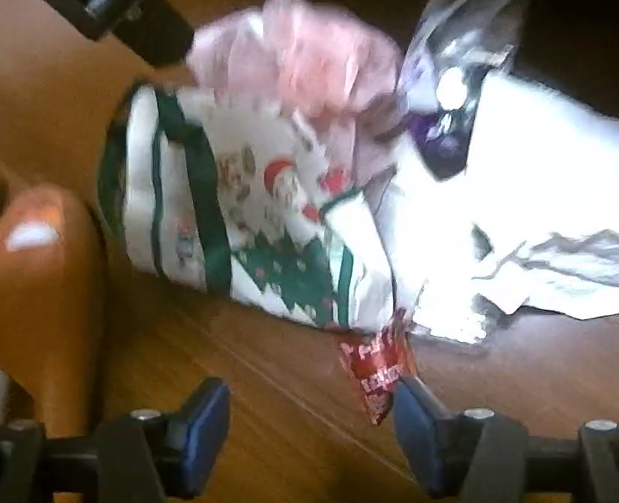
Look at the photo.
**Of point (24, 136) and point (374, 269), which sits deeper in the scene?**
The farther one is point (24, 136).

**How far is point (499, 144) from where the picture was taken (m)?**
It's roughly 0.289 m from the lens.

**Point (231, 251) and point (62, 458): which is further from the camera?**
Point (231, 251), by depth.

**What's the z-distance of point (177, 166) from the camera (m)?**
Somewhere near 0.335 m.

**Depth of point (381, 364) from the viewer (m)?**
Around 0.332 m.

**Distance from point (231, 251) to point (177, 166) (m)?**
Close to 0.063 m.

